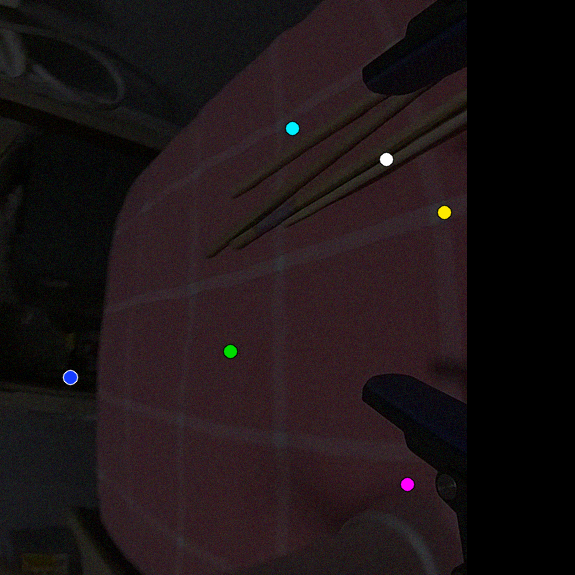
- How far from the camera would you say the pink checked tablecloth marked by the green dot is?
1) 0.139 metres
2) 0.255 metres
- 2) 0.255 metres
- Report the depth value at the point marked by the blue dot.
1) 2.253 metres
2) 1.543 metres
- 2) 1.543 metres
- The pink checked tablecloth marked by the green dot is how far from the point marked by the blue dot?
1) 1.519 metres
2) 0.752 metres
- 1) 1.519 metres
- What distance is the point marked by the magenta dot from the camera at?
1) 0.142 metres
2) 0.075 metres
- 1) 0.142 metres
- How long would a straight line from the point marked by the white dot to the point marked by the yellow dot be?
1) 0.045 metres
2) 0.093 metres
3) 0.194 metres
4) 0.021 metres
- 1) 0.045 metres
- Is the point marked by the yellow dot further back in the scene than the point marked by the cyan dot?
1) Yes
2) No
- 2) No
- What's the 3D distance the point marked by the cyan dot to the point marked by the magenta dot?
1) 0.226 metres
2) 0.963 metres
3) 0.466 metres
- 1) 0.226 metres
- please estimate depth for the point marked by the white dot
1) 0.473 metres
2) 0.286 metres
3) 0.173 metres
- 3) 0.173 metres
